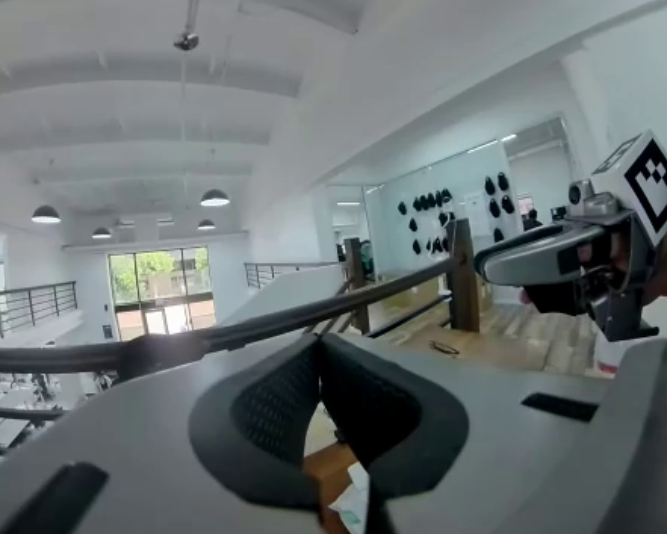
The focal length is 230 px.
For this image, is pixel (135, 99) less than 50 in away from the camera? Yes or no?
No
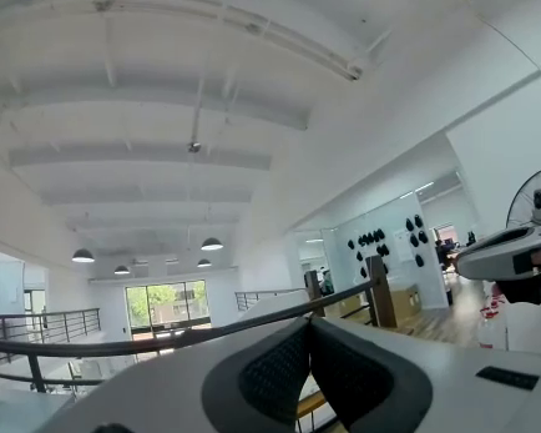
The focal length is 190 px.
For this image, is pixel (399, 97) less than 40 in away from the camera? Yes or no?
No
